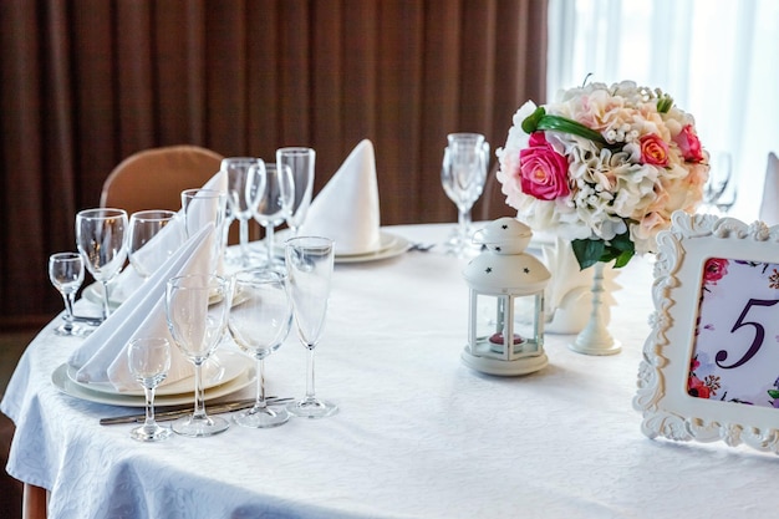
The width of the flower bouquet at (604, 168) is 27 centimeters.
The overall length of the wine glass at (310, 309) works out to 22 centimeters.
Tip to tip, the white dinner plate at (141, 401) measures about 24 centimeters.
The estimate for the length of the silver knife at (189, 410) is 23 centimeters.
